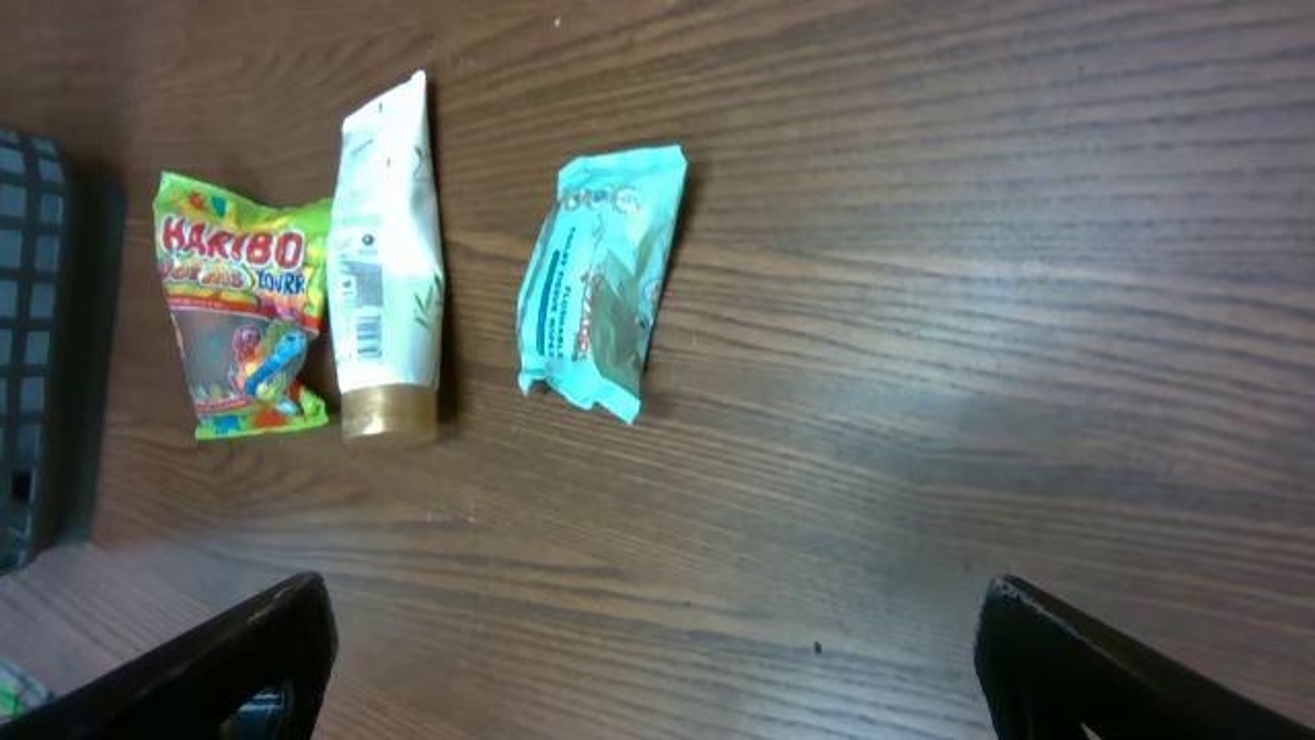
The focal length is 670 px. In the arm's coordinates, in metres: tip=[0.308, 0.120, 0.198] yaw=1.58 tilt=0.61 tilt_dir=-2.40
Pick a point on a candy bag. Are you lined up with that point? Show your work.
Candy bag: at (239, 249)
Where the gripper would land if lowered vertically: (862, 456)
Error right in the image ≈ -0.381 m
Error up in the image ≈ 0.114 m
Image right, in the arm's axes = (cos(yaw), sin(yaw)) = (cos(1.58), sin(1.58)) = (-0.009, 1.000)
Image up, in the arm's axes = (-sin(yaw), cos(yaw)) = (-1.000, -0.009)
Move = error right * image right + error up * image up = -0.381 * (-0.009, 1.000) + 0.114 * (-1.000, -0.009) = (-0.111, -0.382) m
Goal = tip + move = (0.308, 0.120) + (-0.111, -0.382) = (0.197, -0.262) m
Length of the move = sqrt((-0.111)^2 + (-0.382)^2) = 0.398 m
Lined up (within 0.02 m)? 0.398 >= 0.02, so no
